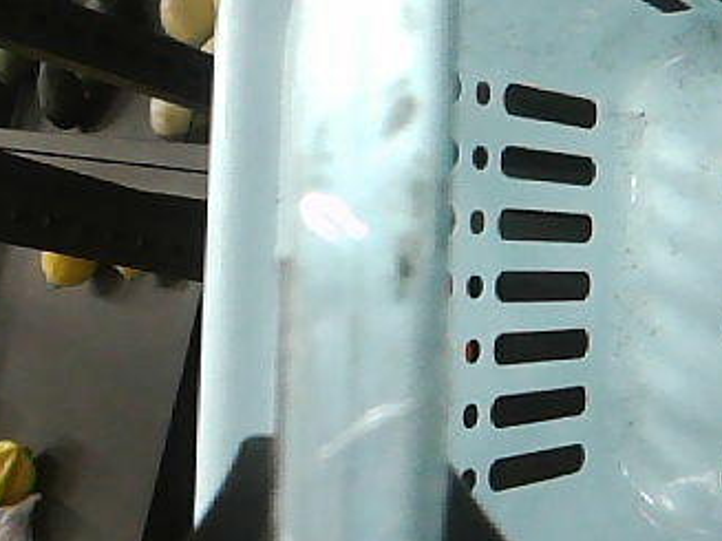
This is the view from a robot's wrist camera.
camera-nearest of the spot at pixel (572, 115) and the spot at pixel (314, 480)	The spot at pixel (314, 480)
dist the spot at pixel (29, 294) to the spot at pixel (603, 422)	1.147 meters
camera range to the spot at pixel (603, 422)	0.327 meters
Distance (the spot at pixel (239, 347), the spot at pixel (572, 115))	0.133 meters
